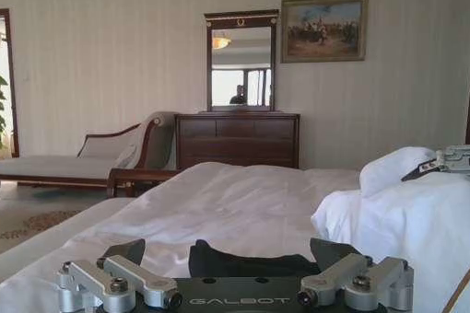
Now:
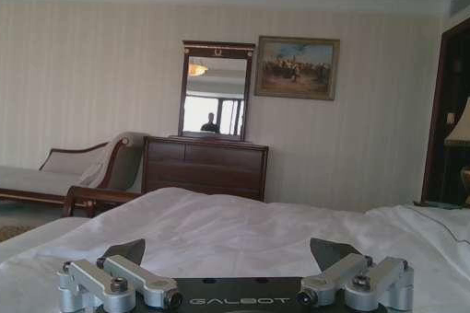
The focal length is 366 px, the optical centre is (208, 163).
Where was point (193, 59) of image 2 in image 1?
[216, 32]
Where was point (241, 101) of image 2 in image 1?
[268, 70]
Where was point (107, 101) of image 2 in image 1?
[135, 83]
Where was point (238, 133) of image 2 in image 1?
[267, 104]
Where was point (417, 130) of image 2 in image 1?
[457, 83]
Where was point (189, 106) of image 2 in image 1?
[216, 80]
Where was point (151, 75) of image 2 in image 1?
[175, 53]
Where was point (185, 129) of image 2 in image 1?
[214, 104]
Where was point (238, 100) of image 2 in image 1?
[264, 70]
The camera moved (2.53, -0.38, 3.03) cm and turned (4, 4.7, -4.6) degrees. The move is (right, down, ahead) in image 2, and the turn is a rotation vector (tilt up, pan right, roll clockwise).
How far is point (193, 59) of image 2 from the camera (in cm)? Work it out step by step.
Same point in image 1: (216, 32)
Lens distortion: small
Corrected for the turn = (216, 32) rotated by (-4, -4.7, 4.6) degrees = (195, 60)
Parallax in x = 195 - 193 = 2 px, too small to triangulate
Depth: about 358.2 cm
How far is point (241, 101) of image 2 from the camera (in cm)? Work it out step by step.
Same point in image 1: (268, 70)
Lens distortion: small
Corrected for the turn = (268, 70) rotated by (-4, -4.7, 4.6) degrees = (243, 101)
Parallax in x = 243 - 241 = 2 px, too small to triangulate
Depth: about 356.4 cm
